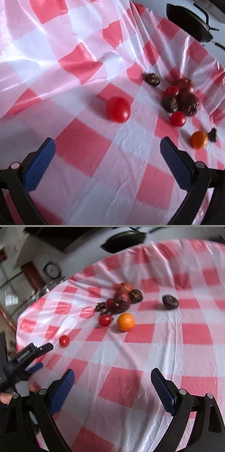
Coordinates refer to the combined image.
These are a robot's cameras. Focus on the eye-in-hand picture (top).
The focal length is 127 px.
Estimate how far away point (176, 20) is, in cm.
46.0
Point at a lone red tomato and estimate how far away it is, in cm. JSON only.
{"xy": [118, 109], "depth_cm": 16.9}
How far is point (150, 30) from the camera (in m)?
0.308
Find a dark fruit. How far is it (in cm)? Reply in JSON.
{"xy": [152, 78], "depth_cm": 30.3}
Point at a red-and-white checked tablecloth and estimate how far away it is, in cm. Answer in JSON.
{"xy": [72, 132], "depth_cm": 14.6}
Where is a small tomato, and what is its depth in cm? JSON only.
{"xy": [177, 118], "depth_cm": 22.2}
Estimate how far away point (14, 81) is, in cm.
11.3
